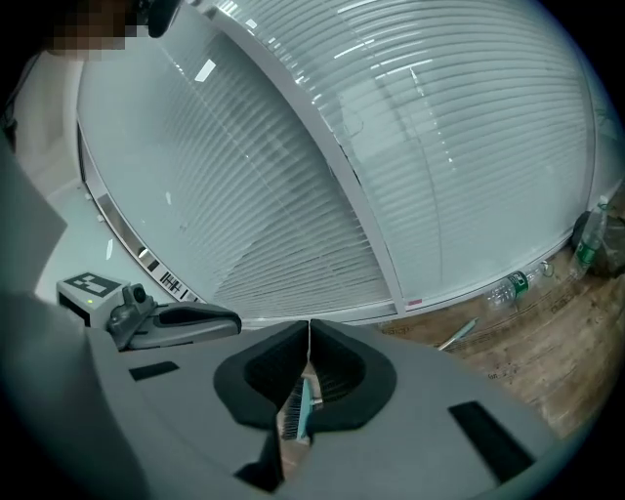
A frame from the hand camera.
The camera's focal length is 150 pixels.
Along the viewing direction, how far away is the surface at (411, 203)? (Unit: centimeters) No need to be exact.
~29 cm
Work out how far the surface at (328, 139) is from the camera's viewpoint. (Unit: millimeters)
~228 mm
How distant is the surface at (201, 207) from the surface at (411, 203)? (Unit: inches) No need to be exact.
~24 in
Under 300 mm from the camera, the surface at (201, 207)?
No
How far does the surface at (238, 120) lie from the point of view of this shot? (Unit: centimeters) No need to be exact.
~25 cm
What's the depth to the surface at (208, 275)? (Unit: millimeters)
~654 mm
